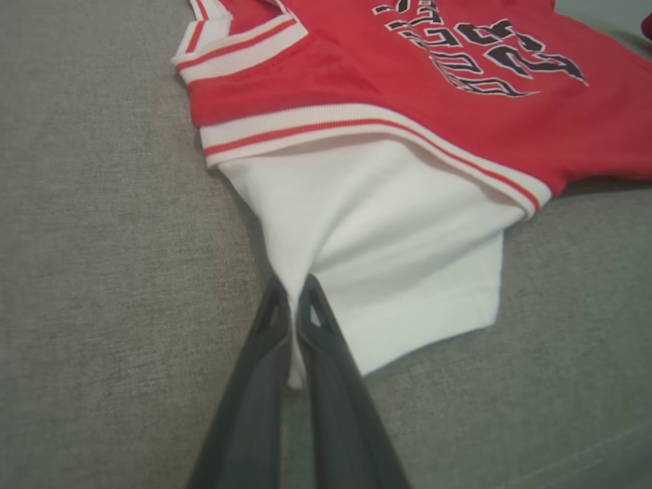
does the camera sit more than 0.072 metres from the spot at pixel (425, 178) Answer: Yes
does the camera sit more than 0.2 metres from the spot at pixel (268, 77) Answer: No
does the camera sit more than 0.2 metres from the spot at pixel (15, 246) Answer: No
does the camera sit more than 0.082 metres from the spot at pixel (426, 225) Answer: Yes
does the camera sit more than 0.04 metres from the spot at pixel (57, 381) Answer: Yes
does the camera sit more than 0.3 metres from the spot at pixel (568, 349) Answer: No
